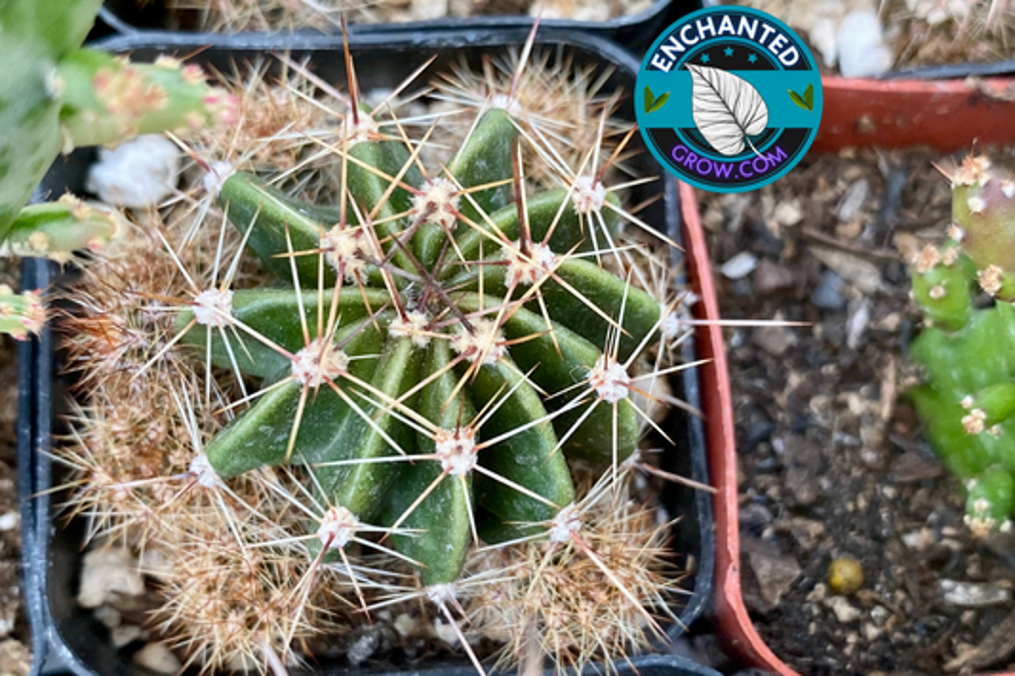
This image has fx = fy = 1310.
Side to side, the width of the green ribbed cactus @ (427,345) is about 1.8 inches.
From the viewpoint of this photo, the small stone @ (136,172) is 6.5 inches away.
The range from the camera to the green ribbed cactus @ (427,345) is 5.3 inches.
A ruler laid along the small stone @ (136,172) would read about 0.5 inches.
